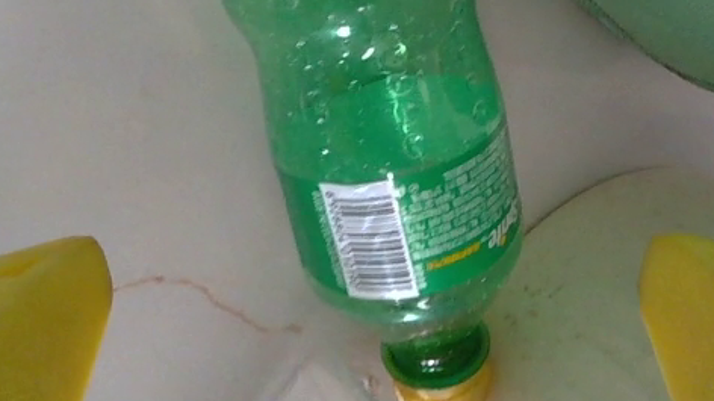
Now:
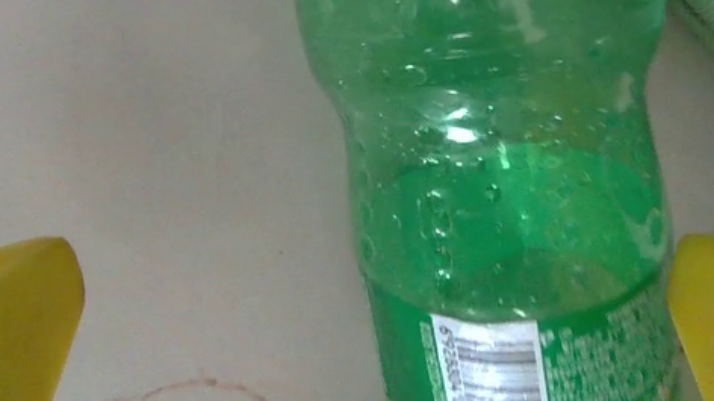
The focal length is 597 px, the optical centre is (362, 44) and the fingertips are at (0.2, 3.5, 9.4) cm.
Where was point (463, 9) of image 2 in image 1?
out of view
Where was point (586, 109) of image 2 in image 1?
[420, 23]
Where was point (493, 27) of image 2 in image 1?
out of view
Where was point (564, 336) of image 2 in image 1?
[413, 190]
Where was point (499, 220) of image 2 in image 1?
[361, 106]
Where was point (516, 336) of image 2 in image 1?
[379, 192]
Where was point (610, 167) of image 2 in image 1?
[441, 65]
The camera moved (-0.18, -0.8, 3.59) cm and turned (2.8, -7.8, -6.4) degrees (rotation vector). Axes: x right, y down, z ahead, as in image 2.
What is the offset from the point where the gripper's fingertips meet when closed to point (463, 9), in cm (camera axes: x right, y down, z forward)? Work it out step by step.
In image 1: out of view, so can't triangulate
Depth ≈ 9.3 cm
Right of the camera = (x - centre x) · depth / focal length = (463 - 362) · 9.3 / 597 = 1.6 cm
Down from the camera = (y - centre y) · depth / focal length = (9 - 44) · 9.3 / 597 = -0.5 cm
Offset = (right, down, depth) - fingertips = (1.6, -0.5, 9.3) - (0.2, 3.5, 9.4) = (1.4, -4.0, -0.1) cm
Between the fingers? no
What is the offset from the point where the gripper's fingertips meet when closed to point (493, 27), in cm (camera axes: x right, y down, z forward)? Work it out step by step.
In image 1: out of view, so can't triangulate
Depth ≈ 9.3 cm
Right of the camera = (x - centre x) · depth / focal length = (493 - 362) · 9.3 / 597 = 2.0 cm
Down from the camera = (y - centre y) · depth / focal length = (27 - 44) · 9.3 / 597 = -0.3 cm
Offset = (right, down, depth) - fingertips = (2.0, -0.3, 9.3) - (0.2, 3.5, 9.4) = (1.8, -3.8, -0.1) cm
Between the fingers? no
